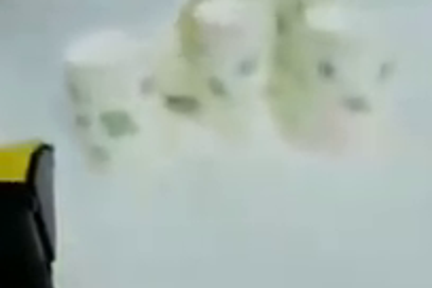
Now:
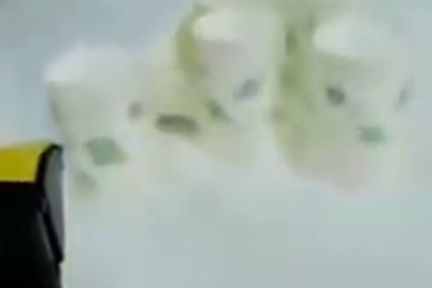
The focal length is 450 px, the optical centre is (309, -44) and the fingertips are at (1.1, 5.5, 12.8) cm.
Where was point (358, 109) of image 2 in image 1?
[347, 84]
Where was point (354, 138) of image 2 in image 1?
[344, 112]
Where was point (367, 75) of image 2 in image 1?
[356, 55]
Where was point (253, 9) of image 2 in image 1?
out of view
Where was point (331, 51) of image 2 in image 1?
[323, 31]
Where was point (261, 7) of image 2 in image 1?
out of view
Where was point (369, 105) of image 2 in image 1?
[357, 80]
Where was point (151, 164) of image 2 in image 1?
[159, 137]
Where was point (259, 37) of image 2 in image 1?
[253, 20]
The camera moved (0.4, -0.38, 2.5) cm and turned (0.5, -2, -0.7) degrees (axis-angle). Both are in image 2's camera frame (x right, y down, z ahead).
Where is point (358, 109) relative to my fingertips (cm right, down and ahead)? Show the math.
In image 1: (347, 84)
Lens distortion: too large to triangulate
Estimated depth ~ 21.3 cm
Right of the camera ~ 2.5 cm
Down from the camera ~ 7.6 cm
Offset = (right, down, depth) - fingertips = (2.5, 7.6, 21.3) - (1.1, 5.5, 12.8) = (1.4, 2.1, 8.5) cm
Is that point where the fingertips would close? no
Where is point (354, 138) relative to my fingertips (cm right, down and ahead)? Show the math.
In image 1: (344, 112)
Lens distortion: too large to triangulate
Estimated depth ~ 21.9 cm
Right of the camera ~ 2.4 cm
Down from the camera ~ 9.4 cm
Offset = (right, down, depth) - fingertips = (2.4, 9.4, 21.9) - (1.1, 5.5, 12.8) = (1.3, 3.9, 9.1) cm
Is that point where the fingertips would close? no
